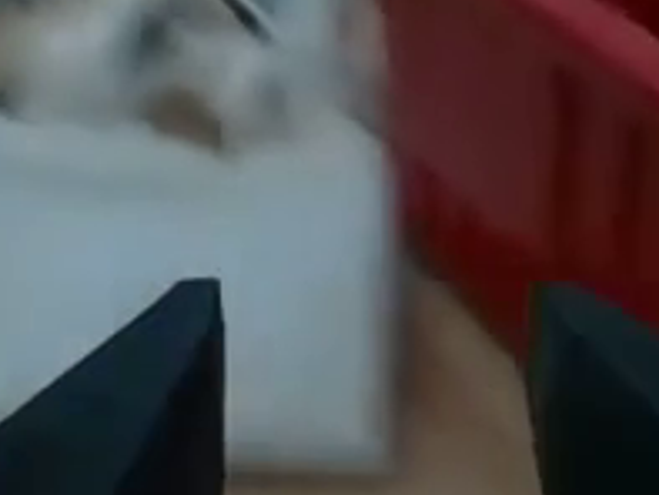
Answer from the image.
Compute the norm of the vector from the surface at [322, 413] to the surface at [550, 68]. Round it.
Roughly 0.20 m in a straight line.
farther from camera: the surface at [322, 413] or the surface at [459, 18]?
The surface at [322, 413] is further away.
Please give distance of the surface at [152, 18] from the surface at [459, 18]. Round it.
Close to 0.31 m.
which one closer to camera, the surface at [152, 18] or the surface at [5, 359]?
The surface at [5, 359] is nearer the lens.
In this picture, how far from the camera is the surface at [550, 68]? Round it.
I'd say 0.37 m.
Camera distance of the surface at [135, 105]? Round it.
About 0.66 m.
How far apart, point to point, are the surface at [65, 225] and the surface at [5, 359]? Round it.
About 0.10 m.
Find the distance between the surface at [65, 225] and the camera. Round it.
0.61 m from the camera.
